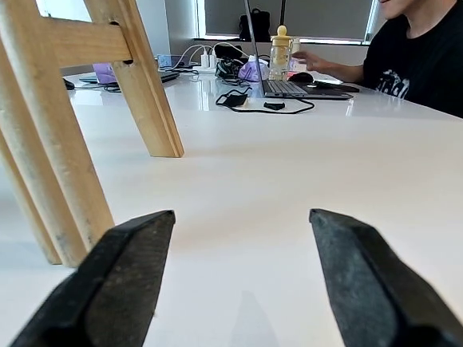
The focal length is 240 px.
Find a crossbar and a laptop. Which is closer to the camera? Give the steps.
Crossbar: at (80, 41), depth ≈ 15.2 cm
Laptop: at (298, 89), depth ≈ 76.8 cm
Comparison: 15.2 < 76.8
Closer to the camera: crossbar
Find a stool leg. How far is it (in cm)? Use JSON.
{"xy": [56, 148], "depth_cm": 11.5}
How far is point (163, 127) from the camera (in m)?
0.26
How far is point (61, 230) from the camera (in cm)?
13.0
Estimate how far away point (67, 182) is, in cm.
12.2
